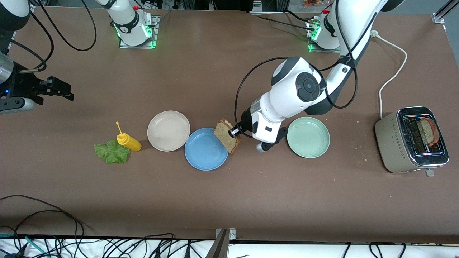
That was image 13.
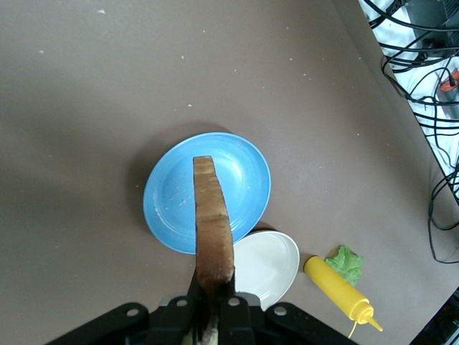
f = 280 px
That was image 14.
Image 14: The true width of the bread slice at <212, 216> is 1.7 cm.
